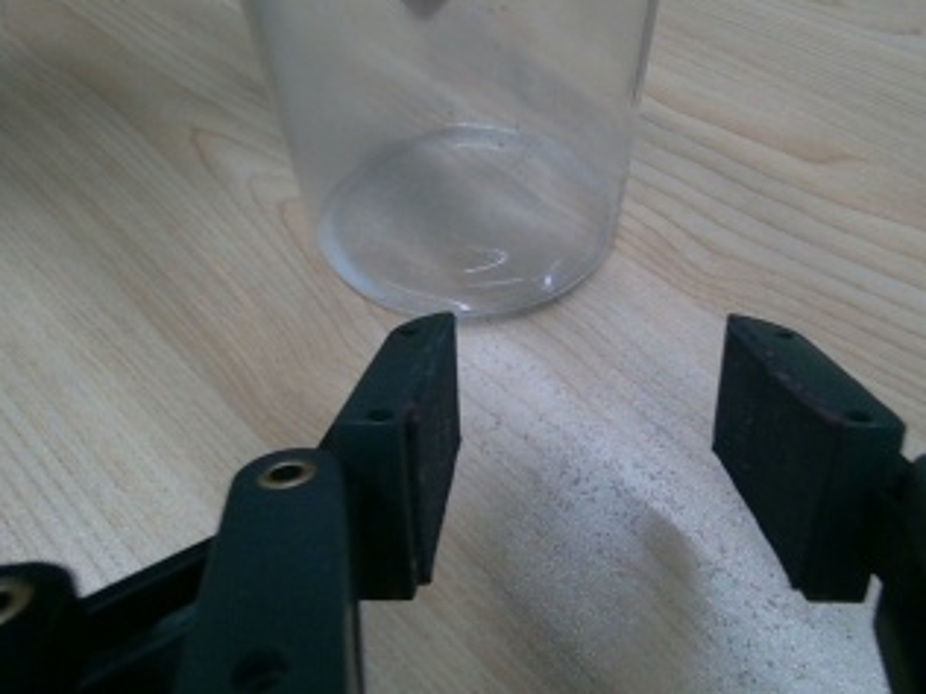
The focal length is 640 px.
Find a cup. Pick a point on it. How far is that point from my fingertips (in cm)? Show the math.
Where the fingertips would meet: at (588, 379), depth ≈ 11.2 cm
Cup: at (455, 95), depth ≈ 10.2 cm
Forward = object depth - fingertip depth = 10.2 - 11.2 = -1.0 cm
Right of the fingertips ≈ -2.2 cm
Down from the fingertips ≈ -4.6 cm
Total distance = sqrt(forward^2 + right^2 + down^2) = sqrt((-1.0)^2 + (-2.2)^2 + (-4.6)^2) = 5.2 cm
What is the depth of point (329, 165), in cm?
12.2
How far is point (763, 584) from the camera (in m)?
0.113
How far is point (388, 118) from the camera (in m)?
0.107
